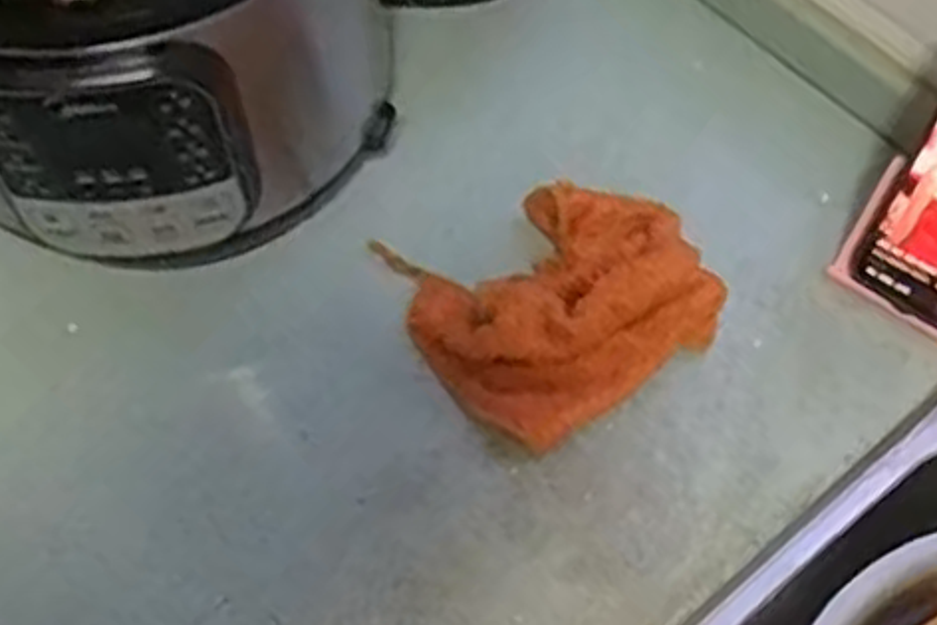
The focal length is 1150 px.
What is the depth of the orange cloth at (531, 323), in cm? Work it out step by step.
Edge pixels: (433, 372), (677, 213)
Physical span ≈ 16.3 cm
Apparent span = √((677 − 433)² + (372 − 213)²) = 291 px
Depth = focal length × physical span ÷ apparent span = 1150 × 16.3 ÷ 291 = 64.4 cm
